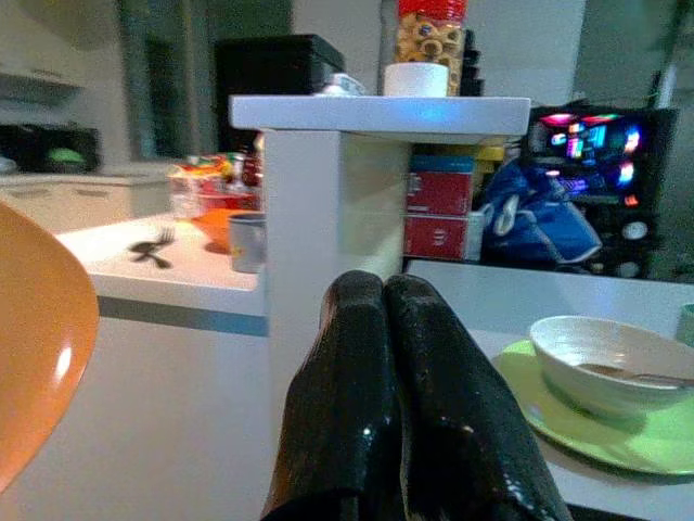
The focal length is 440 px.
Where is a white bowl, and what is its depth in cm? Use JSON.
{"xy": [607, 359], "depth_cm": 46.3}
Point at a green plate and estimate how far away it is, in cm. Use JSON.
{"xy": [607, 429], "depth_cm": 39.3}
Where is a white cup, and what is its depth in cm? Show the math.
Position in the image: (414, 79)
Endpoints: (384, 79), (448, 79)
Size in pixels = 448 − 384 = 64 px
Physical size ≈ 7.9 cm
Depth = focal length × physical size ÷ size in pixels = 440 × 7.9 ÷ 64 = 54.3 cm
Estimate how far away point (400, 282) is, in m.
0.09
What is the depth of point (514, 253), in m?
1.01
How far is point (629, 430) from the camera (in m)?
0.39
